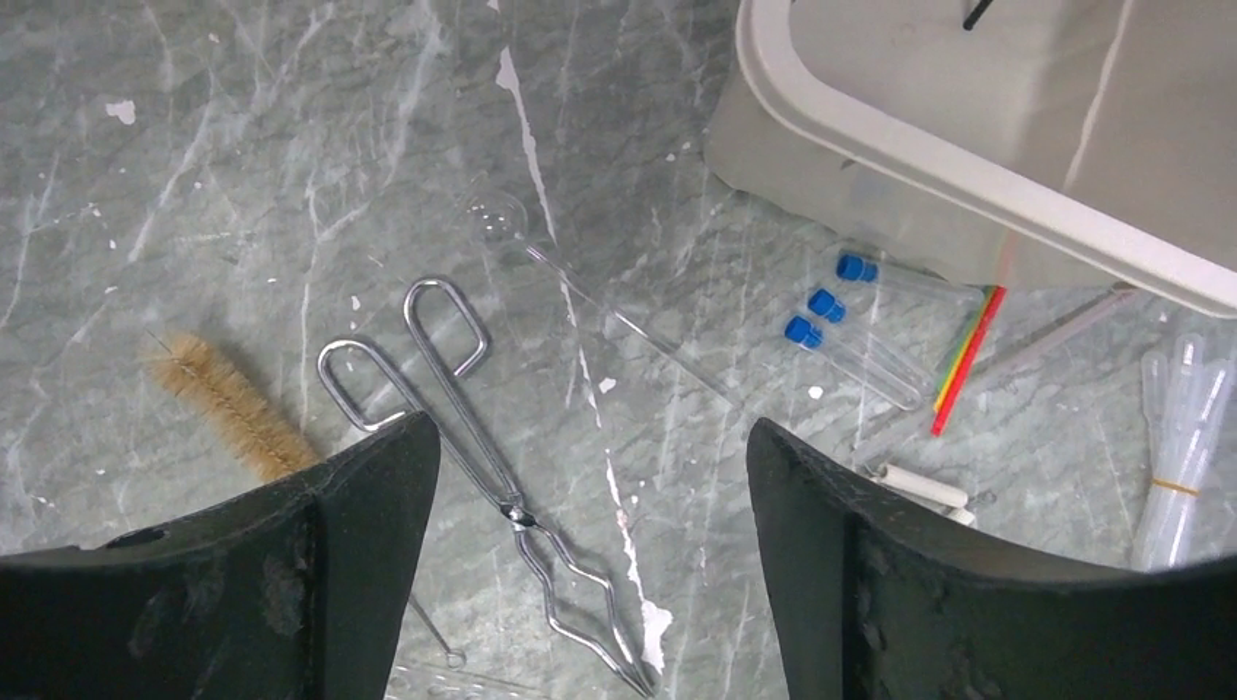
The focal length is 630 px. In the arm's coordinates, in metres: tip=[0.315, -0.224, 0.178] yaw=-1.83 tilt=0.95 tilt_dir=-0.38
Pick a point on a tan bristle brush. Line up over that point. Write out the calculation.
Tan bristle brush: pixel (218, 401)
Where the gripper would land: (550, 404)
Gap right in the image ≈ -0.148 m
Gap up in the image ≈ 0.001 m
Image right, in the arm's axes = (cos(yaw), sin(yaw)) = (cos(-1.83), sin(-1.83)) = (-0.256, -0.967)
Image up, in the arm's axes = (-sin(yaw), cos(yaw)) = (0.967, -0.256)
Move = gap right * image right + gap up * image up = -0.148 * (-0.256, -0.967) + 0.001 * (0.967, -0.256) = (0.039, 0.143) m
New position = tip + move = (0.315, -0.224) + (0.039, 0.143) = (0.354, -0.081) m
Length of the move = sqrt(0.039^2 + 0.143^2) = 0.148 m
Already lined up (within 0.02 m)? 0.148 >= 0.02, so no
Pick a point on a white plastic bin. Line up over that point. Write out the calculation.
White plastic bin: pixel (934, 161)
Where the gripper would land: (550, 404)
Gap right in the image ≈ 0.107 m
Gap up in the image ≈ 0.078 m
Image right, in the arm's axes = (cos(yaw), sin(yaw)) = (cos(-1.83), sin(-1.83)) = (-0.256, -0.967)
Image up, in the arm's axes = (-sin(yaw), cos(yaw)) = (0.967, -0.256)
Move = gap right * image right + gap up * image up = 0.107 * (-0.256, -0.967) + 0.078 * (0.967, -0.256) = (0.048, -0.123) m
New position = tip + move = (0.315, -0.224) + (0.048, -0.123) = (0.363, -0.347) m
Length of the move = sqrt(0.048^2 + (-0.123)^2) = 0.132 m
Already lined up (within 0.02 m)? 0.132 >= 0.02, so no
